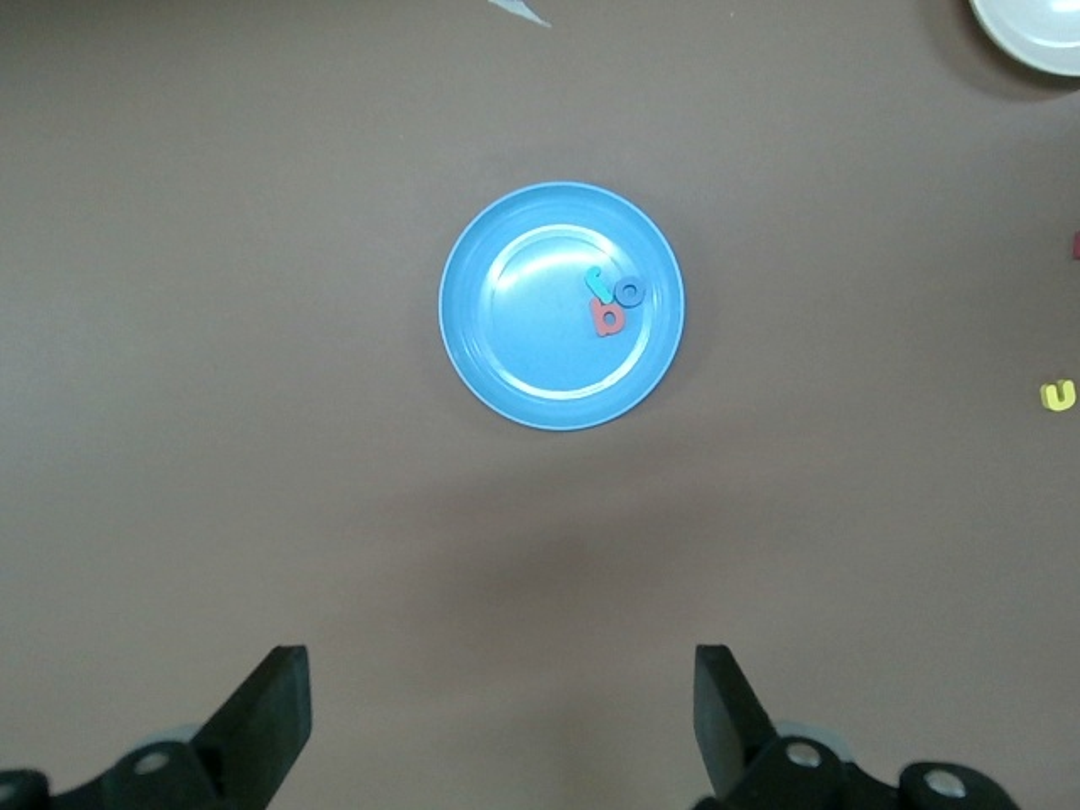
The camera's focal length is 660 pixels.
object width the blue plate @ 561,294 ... 19.6 centimeters
